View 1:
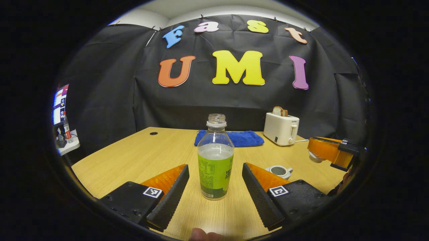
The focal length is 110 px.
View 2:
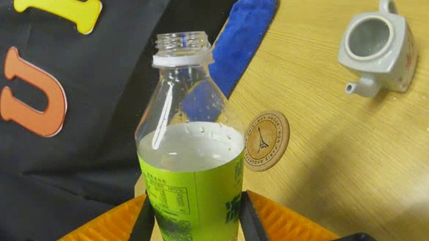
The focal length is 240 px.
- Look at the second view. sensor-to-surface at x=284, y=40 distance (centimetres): 35.0
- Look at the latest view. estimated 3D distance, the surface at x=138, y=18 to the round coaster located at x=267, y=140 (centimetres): 44.7
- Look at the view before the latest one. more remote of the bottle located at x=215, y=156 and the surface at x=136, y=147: surface at x=136, y=147
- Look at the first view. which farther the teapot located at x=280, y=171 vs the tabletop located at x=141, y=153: tabletop
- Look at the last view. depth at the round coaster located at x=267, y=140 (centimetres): 30.0
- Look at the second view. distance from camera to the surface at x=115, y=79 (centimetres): 58.8
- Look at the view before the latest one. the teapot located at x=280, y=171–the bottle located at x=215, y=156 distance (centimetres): 17.7
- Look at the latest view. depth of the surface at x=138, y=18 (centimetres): 49.8
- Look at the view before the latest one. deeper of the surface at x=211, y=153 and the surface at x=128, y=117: surface at x=128, y=117
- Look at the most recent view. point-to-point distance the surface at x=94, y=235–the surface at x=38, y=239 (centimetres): 85.4
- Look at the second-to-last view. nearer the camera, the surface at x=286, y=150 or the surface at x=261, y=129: surface at x=286, y=150
